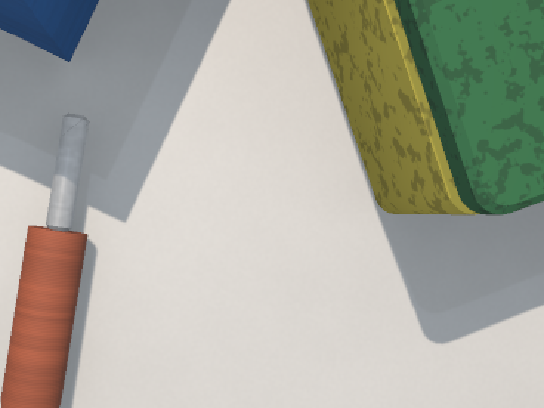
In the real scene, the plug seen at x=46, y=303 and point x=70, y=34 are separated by 4 cm, point to point.
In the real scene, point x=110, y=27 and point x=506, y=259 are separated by 8 cm, point to point.
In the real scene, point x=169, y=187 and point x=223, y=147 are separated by 1 cm, point to point.
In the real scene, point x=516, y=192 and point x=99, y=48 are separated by 7 cm, point to point.
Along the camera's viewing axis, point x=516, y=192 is 8 cm out.
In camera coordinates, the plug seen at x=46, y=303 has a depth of 10 cm.
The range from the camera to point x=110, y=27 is 11 cm.
